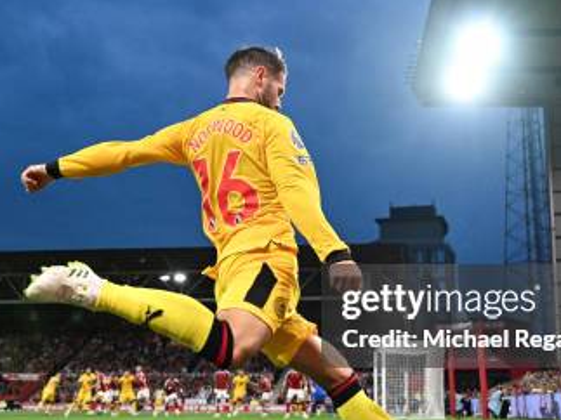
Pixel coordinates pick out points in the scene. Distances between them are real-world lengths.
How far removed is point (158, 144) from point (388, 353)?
26.6 meters

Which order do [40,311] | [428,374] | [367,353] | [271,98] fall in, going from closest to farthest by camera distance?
[271,98], [428,374], [367,353], [40,311]

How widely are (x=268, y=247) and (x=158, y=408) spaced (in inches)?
1205

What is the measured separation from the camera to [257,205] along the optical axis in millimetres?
4291

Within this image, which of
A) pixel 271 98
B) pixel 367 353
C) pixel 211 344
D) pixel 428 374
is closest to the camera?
pixel 211 344

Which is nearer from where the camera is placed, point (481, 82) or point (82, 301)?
point (82, 301)

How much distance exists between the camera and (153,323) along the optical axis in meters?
3.89

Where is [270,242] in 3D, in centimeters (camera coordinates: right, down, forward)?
(-5, 15, 421)

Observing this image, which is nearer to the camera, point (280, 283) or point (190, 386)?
point (280, 283)

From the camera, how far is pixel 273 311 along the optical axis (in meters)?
4.11

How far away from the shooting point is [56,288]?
3854mm

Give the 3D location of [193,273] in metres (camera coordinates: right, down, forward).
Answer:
(-4.64, 3.38, 47.07)

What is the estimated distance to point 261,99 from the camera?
461 cm

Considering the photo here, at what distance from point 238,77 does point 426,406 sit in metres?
26.7

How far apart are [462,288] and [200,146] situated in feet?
94.8

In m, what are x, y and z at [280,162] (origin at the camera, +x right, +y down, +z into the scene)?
(0.00, -0.23, 4.18)

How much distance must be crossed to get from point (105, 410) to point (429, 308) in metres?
13.6

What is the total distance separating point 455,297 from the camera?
32.7 meters

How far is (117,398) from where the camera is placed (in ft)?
114

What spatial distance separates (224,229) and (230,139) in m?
0.45

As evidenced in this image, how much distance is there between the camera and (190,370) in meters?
48.6

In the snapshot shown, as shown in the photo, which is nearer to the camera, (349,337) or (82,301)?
(82,301)

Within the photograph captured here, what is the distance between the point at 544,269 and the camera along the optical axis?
3961 cm
